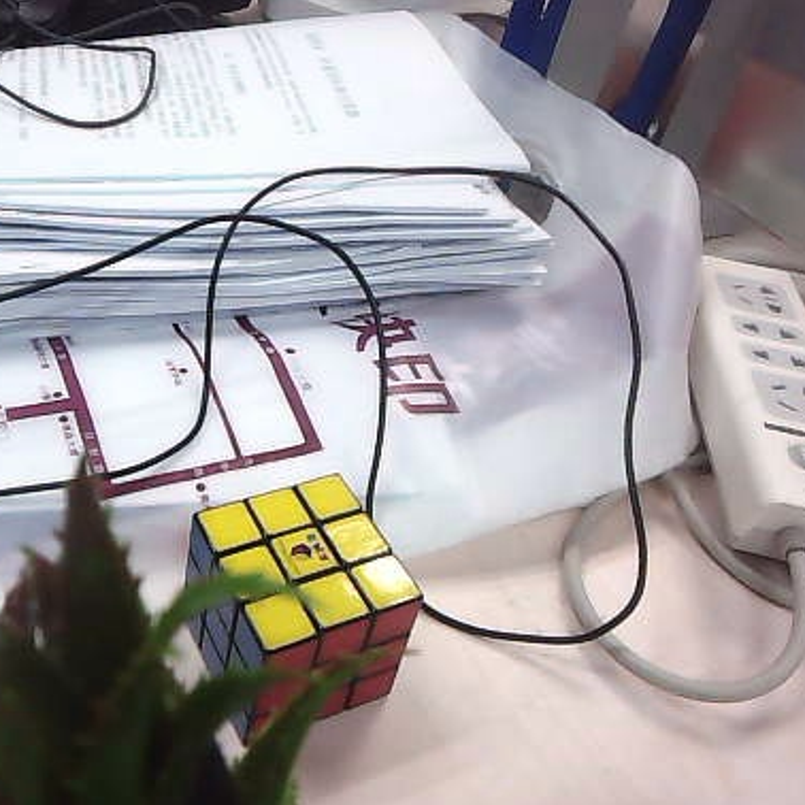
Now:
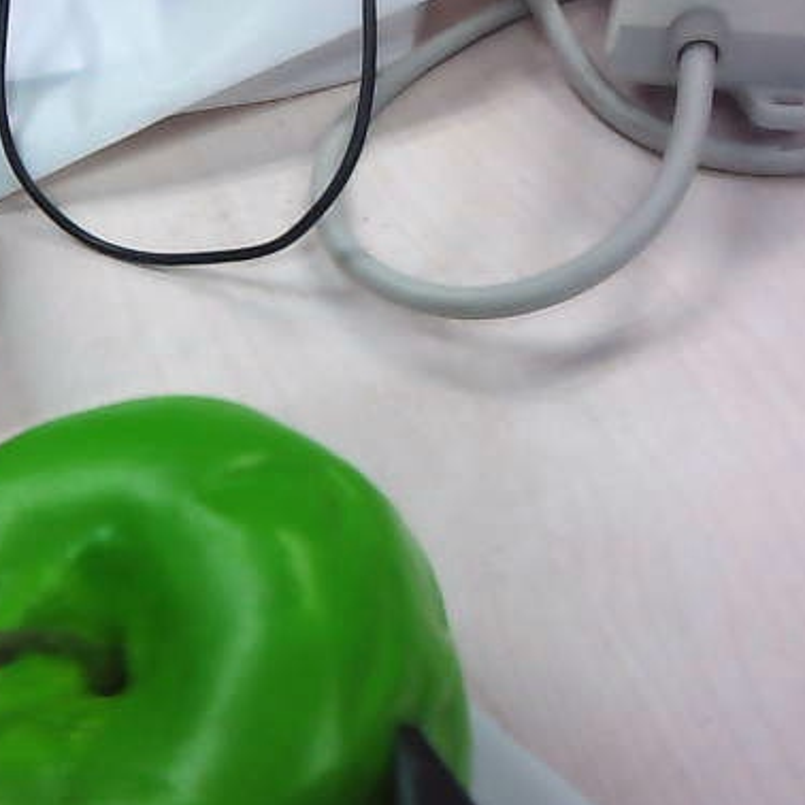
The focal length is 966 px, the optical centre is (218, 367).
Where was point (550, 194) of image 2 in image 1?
[705, 613]
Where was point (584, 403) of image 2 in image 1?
[767, 757]
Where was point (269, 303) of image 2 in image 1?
[565, 672]
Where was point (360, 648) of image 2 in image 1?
out of view
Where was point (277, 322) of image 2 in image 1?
[575, 687]
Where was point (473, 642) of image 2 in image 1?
out of view
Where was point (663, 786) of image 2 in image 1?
out of view
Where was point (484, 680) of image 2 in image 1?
out of view
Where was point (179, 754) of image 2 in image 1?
out of view
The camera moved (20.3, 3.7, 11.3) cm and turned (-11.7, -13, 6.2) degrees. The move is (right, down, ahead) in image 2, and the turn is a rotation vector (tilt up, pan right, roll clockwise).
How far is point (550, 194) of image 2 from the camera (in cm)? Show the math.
Match in image 1: (705, 613)
Lens distortion: small
With the camera's turn undone = (705, 613) rotated by (11.7, 13, -6.2) degrees = (1019, 359)
Shift in x = 1019 - 550 = 469 px
Pixels from centre = 1019 - 218 = 801 px
Depth = (focal length * move right - pixels from centre * move ahead) / shift = (966 * 20.3 - 801 * 11.3) / 469 = (19609.8 - 9051.3) / 469 = 10558.5 / 469 = 22.5 cm
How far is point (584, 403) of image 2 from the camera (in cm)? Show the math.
Match in image 1: (767, 757)
Lens distortion: small
With the camera's turn undone = (767, 757) rotated by (11.7, 13, -6.2) degrees = (1095, 510)
Shift in x = 1095 - 584 = 511 px
Pixels from centre = 1095 - 218 = 877 px
Depth = (focal length * move right - pixels from centre * move ahead) / shift = (966 * 20.3 - 877 * 11.3) / 511 = (19609.8 - 9910.1) / 511 = 9699.7 / 511 = 19.0 cm
